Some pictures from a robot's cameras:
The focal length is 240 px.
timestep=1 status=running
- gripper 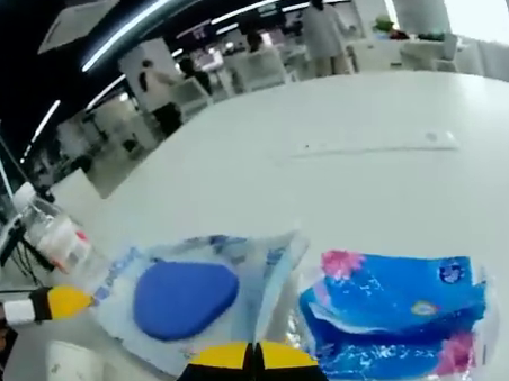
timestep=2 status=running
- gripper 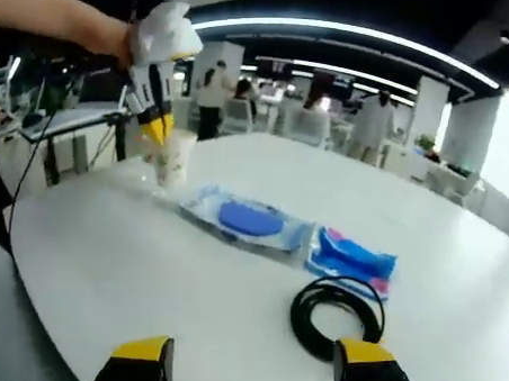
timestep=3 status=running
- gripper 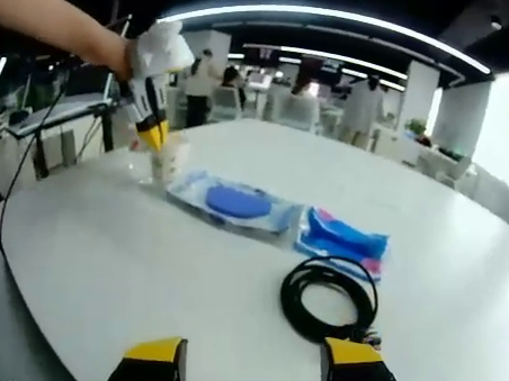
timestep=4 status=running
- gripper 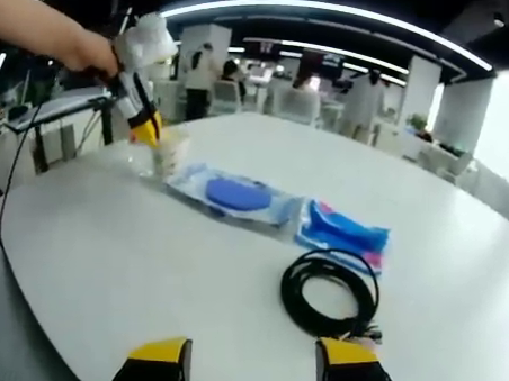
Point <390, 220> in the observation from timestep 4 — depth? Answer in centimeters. 40.5
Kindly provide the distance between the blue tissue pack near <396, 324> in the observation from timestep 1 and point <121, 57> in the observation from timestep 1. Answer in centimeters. 541.3
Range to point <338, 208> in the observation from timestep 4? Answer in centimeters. 40.5
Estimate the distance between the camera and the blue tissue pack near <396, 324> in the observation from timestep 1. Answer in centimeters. 10.6
